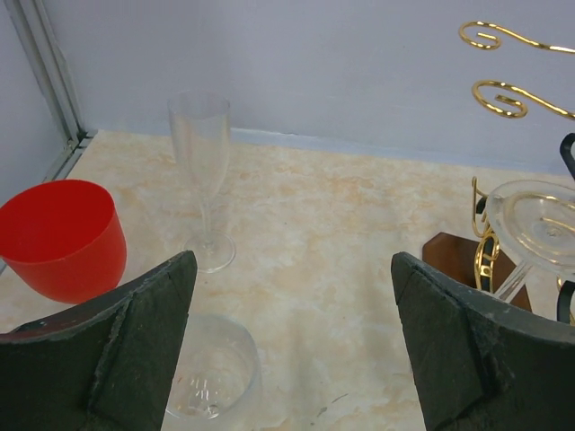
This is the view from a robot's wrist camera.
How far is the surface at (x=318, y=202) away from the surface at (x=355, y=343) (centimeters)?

22.6 cm

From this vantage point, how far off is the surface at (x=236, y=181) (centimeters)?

55.5 cm

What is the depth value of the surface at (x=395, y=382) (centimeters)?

36.6 cm

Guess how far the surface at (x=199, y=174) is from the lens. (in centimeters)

33.6 cm

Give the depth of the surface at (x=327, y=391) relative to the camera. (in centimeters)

35.2 cm

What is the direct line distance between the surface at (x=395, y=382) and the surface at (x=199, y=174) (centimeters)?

29.4 cm

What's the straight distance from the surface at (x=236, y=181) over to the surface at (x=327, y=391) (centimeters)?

33.2 cm

